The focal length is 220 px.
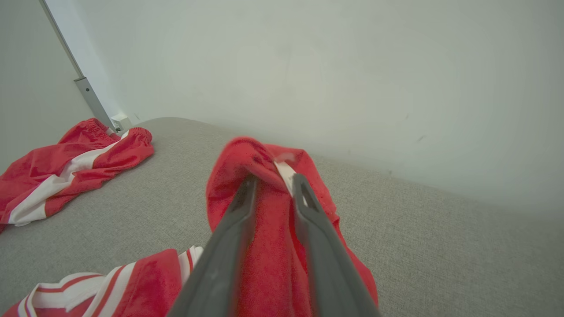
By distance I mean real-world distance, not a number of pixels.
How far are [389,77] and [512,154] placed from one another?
0.225 m

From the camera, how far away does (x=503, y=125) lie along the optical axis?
306mm

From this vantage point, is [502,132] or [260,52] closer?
[502,132]

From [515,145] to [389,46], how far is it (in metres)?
0.246

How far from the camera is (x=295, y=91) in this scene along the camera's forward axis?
17.95 inches

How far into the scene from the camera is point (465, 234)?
0.215m

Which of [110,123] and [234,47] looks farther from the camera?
[110,123]

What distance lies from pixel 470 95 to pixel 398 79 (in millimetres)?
106

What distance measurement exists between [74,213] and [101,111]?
813mm

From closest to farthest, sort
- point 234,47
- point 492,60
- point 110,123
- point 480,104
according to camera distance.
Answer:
point 492,60, point 480,104, point 234,47, point 110,123

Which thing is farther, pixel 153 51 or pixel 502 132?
pixel 153 51

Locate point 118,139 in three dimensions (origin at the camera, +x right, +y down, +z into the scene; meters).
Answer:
(-0.328, -0.072, 0.418)

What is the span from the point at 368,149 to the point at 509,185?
0.772 ft

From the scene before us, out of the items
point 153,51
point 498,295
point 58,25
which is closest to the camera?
point 498,295

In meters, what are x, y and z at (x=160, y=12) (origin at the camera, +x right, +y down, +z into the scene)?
(-0.317, -0.422, 0.533)

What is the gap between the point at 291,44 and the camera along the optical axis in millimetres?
409

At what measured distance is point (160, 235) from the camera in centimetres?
23.2

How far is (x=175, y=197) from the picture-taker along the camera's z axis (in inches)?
10.85

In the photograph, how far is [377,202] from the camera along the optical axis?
25.7cm

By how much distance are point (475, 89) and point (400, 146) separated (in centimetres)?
13.7

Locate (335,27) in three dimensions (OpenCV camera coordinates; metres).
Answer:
(0.088, -0.249, 0.355)

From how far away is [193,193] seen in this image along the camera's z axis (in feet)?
0.918

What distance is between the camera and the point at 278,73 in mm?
455
